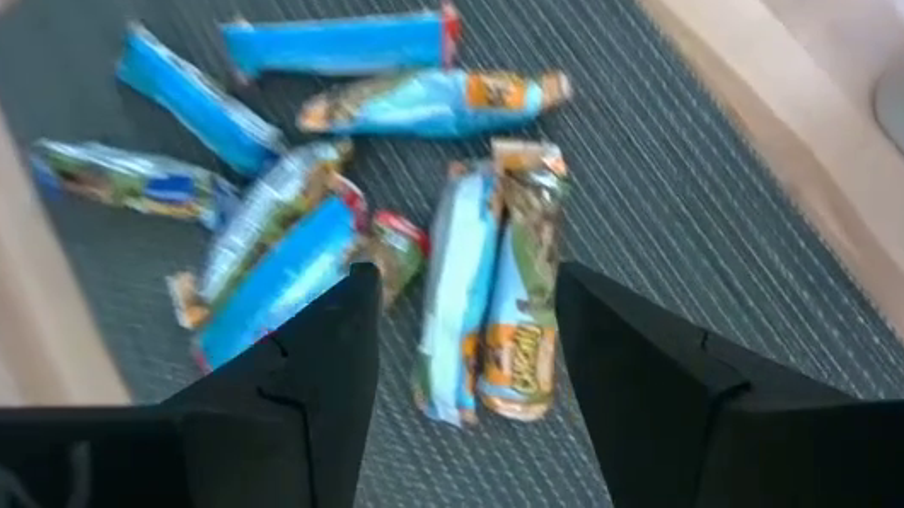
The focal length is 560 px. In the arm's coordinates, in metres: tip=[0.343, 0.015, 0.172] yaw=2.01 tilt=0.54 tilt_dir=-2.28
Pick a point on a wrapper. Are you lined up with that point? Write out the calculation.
Wrapper: at (440, 104)
Going straight down, the gripper lands at: (531, 279)
Gap right in the image ≈ -0.043 m
Gap up in the image ≈ 0.088 m
Image right, in the arm's axes = (cos(yaw), sin(yaw)) = (cos(2.01), sin(2.01)) = (-0.425, 0.905)
Image up, in the arm's axes = (-sin(yaw), cos(yaw)) = (-0.905, -0.425)
Move = gap right × image right + gap up × image up = -0.043 × (-0.425, 0.905) + 0.088 × (-0.905, -0.425) = (-0.061, -0.076) m
Target = tip + move = (0.343, 0.015) + (-0.061, -0.076) = (0.282, -0.061) m
Distance to move = √((-0.061)² + (-0.076)²) = 0.097 m
Lined up (within 0.02 m)? 0.097 ≥ 0.02, so no
